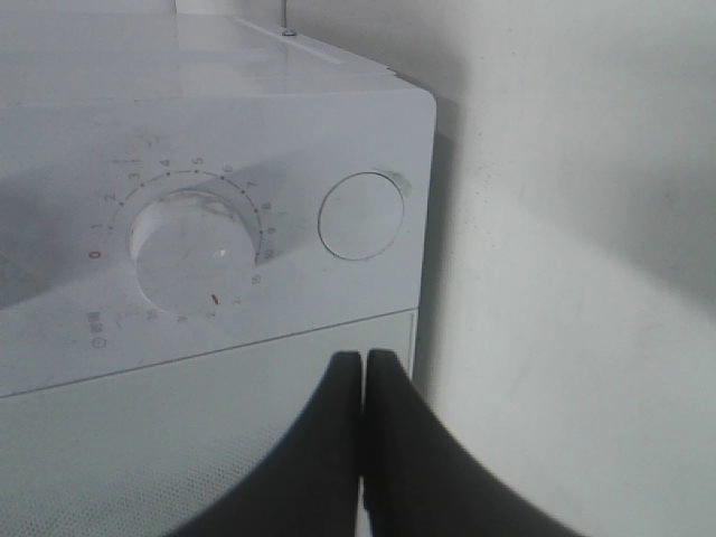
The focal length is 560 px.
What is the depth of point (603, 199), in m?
0.161
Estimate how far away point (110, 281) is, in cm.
18.2
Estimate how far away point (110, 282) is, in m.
0.182
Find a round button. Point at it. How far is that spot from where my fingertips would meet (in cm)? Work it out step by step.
Where the fingertips would meet: pixel (359, 392), depth: about 12.0 cm
Round button: pixel (360, 216), depth: about 21.0 cm
Forward = object depth - fingertip depth = 21.0 - 12.0 = 9.0 cm
Right of the fingertips: about 0.1 cm
Down from the fingertips: about -4.3 cm
Total distance = sqrt(forward^2 + right^2 + down^2) = sqrt(9.0^2 + 0.1^2 + (-4.3)^2) = 10.0 cm
